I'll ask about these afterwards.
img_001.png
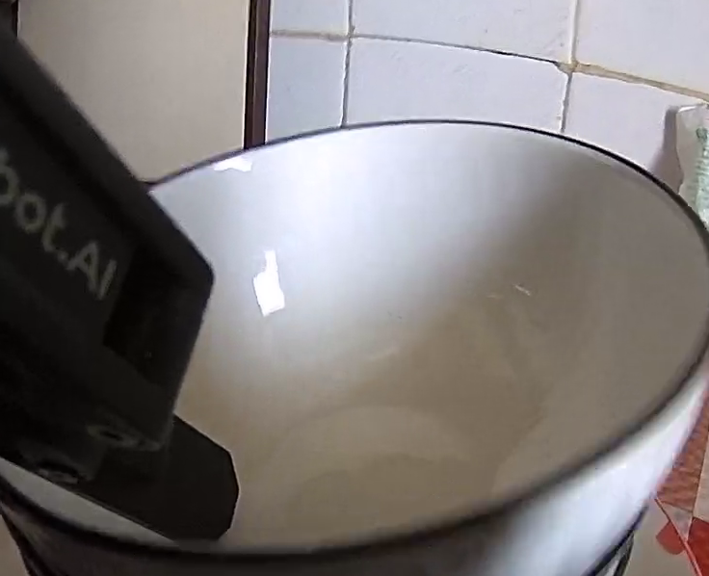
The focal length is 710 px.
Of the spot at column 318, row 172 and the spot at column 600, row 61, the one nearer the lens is the spot at column 318, row 172.
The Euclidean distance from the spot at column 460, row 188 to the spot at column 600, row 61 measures 0.310 metres.
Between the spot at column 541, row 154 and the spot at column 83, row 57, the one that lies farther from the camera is the spot at column 83, row 57.
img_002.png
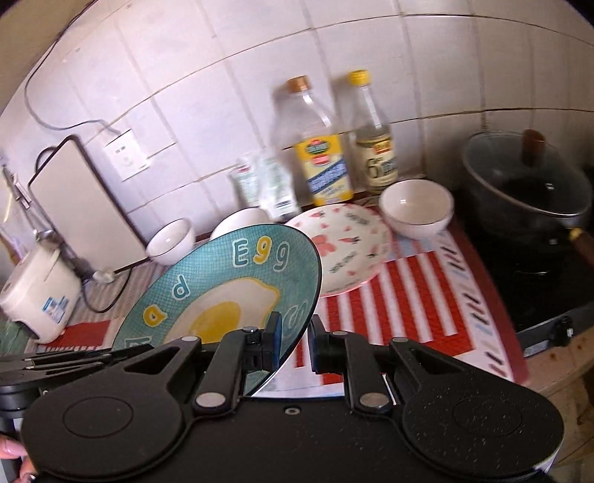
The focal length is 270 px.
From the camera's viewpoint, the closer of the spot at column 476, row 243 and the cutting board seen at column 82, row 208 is the spot at column 476, row 243.
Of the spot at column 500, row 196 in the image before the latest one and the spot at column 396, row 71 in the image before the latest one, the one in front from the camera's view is the spot at column 500, row 196 in the image before the latest one.
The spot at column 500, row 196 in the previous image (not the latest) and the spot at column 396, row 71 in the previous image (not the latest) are 0.354 metres apart.
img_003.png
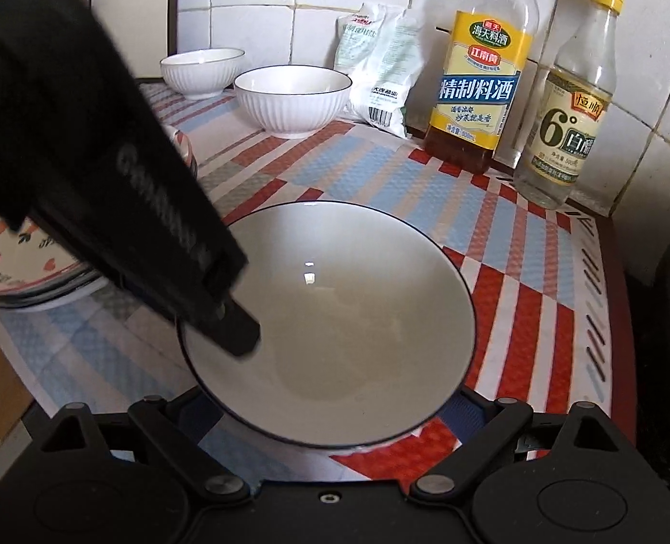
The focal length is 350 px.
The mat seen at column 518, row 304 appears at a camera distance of 0.227 metres.
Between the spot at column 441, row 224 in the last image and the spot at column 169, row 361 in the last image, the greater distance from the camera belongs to the spot at column 441, row 224 in the last image.
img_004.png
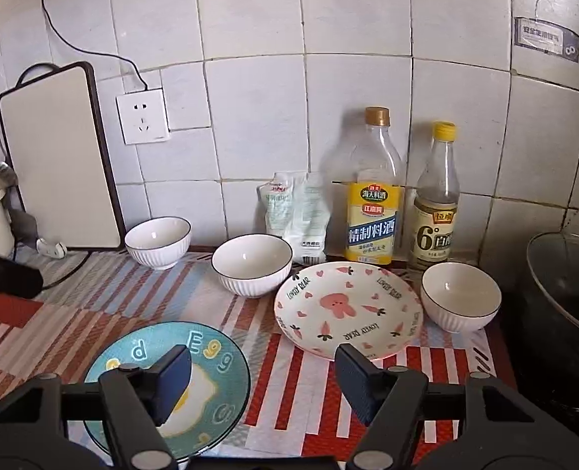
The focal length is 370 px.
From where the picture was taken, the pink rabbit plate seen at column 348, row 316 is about 0.504 metres away.
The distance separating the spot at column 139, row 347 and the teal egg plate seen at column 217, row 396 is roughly 0.127 metres.
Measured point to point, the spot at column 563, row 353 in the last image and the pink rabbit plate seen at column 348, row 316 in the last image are 0.301 metres apart.
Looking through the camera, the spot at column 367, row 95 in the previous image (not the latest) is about 0.357 metres away.
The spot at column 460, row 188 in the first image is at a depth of 0.142 metres.
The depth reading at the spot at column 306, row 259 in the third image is 0.163 metres.
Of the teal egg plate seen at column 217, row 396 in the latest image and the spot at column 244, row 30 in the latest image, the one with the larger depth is the spot at column 244, row 30 in the latest image.
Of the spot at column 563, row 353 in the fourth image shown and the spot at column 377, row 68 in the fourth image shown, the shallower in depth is the spot at column 563, row 353 in the fourth image shown.
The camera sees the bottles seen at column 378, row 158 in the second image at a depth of 0.427 metres.
